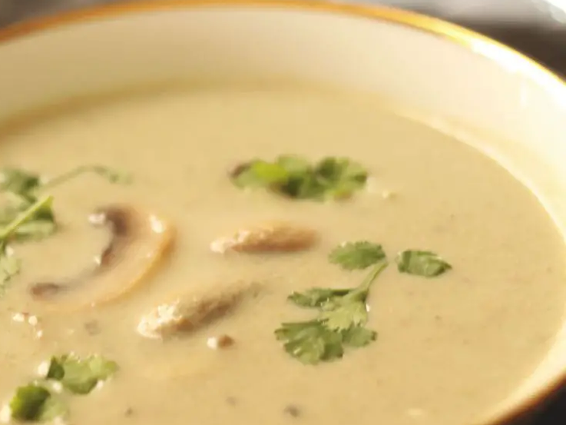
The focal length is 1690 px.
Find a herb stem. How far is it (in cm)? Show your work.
Position in the image: (79, 172)
Opposite edges: (38, 187), (123, 175)
Apparent span = √((123 − 38)² + (187 − 175)²) = 86 px
Real span ≈ 1.8 cm
Depth = focal length × real span / apparent span = 1690 × 1.8 / 86 = 35.4 cm
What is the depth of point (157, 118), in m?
0.377
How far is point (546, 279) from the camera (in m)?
0.315
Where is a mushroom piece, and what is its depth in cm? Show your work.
Position in the image: (113, 261)
Opposite edges: (51, 307), (164, 220)
Apparent span = √((164 − 51)² + (307 − 220)²) = 143 px
Real span ≈ 2.7 cm
Depth = focal length × real span / apparent span = 1690 × 2.7 / 143 = 31.9 cm
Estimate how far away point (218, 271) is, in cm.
32.1
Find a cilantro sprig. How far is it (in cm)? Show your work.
Position in the image: (346, 303)
Opposite edges: (288, 351), (415, 250)
Apparent span = √((415 − 288)² + (351 − 250)²) = 162 px
Real span ≈ 2.9 cm
Depth = focal length × real span / apparent span = 1690 × 2.9 / 162 = 30.3 cm
